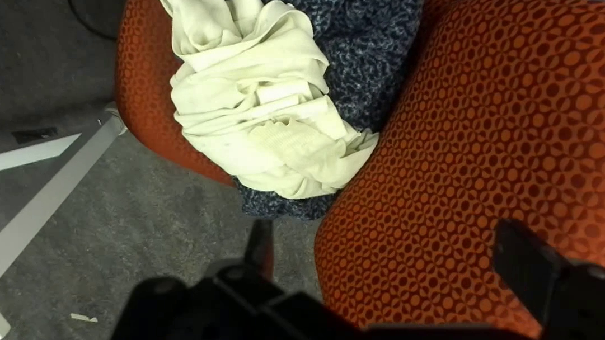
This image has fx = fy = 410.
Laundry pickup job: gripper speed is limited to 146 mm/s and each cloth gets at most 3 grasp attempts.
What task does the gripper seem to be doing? It seems to be reaching in to pick up or move cloth from a chair.
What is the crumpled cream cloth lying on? It is lying on a dark speckled fabric on the orange patterned seating.
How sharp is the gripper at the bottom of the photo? Dark and out of focus
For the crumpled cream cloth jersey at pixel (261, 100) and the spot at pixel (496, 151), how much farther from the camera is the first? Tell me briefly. Something like 12.5 centimetres.
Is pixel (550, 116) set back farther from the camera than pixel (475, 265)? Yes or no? no
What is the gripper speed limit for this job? The gripper speed limit is 146 mm/s.
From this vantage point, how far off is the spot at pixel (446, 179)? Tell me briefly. It's 48.2 centimetres away.
